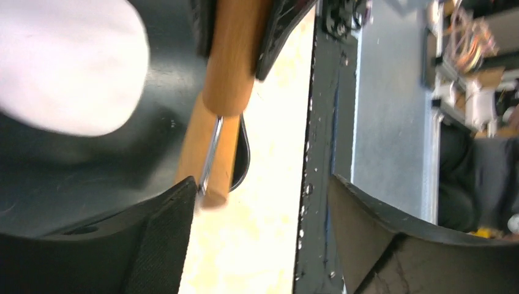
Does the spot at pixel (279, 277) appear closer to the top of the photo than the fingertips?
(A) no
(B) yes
A
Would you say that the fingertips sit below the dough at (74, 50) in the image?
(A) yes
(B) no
A
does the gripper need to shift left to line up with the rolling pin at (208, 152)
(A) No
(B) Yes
B
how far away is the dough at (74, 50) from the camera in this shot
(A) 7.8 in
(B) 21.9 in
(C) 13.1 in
A
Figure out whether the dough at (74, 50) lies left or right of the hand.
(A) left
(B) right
A
